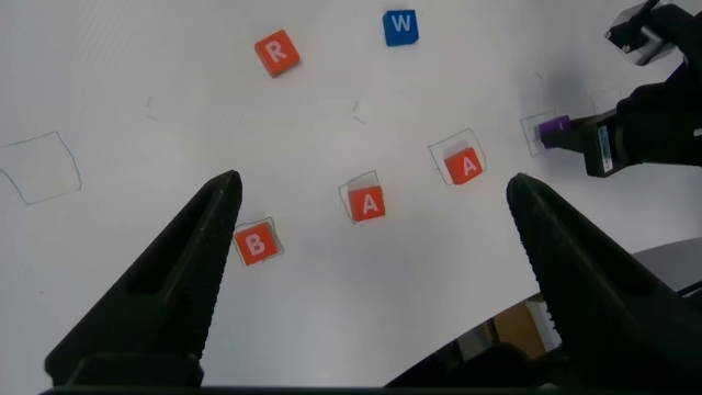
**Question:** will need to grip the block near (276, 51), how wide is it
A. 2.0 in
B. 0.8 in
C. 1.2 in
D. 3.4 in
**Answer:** C. 1.2 in

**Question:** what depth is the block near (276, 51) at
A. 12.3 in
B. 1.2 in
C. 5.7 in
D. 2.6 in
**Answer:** A. 12.3 in

